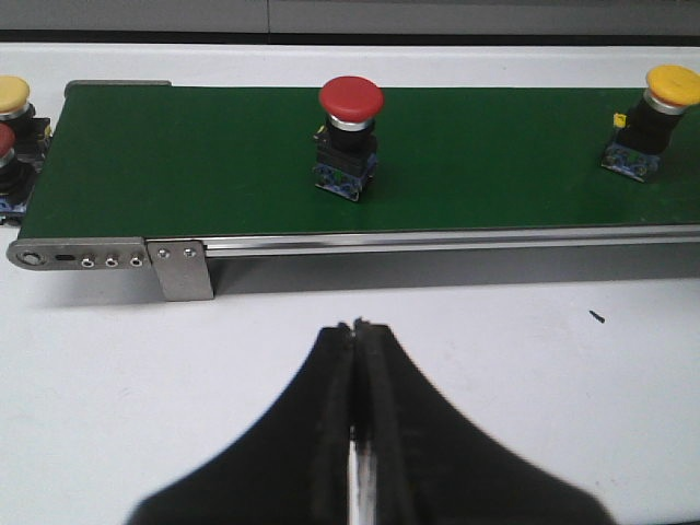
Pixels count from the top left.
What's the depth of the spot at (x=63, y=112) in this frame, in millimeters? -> It's about 403 millimeters away.
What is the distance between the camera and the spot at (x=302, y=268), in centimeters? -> Looks like 41.8 centimeters.
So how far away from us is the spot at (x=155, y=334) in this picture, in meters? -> Looks like 0.374 meters.
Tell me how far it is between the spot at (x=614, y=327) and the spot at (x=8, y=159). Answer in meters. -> I get 0.456 meters.
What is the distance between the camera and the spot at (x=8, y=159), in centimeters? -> It's about 37.9 centimeters away.
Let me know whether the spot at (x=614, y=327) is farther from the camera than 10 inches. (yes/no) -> yes
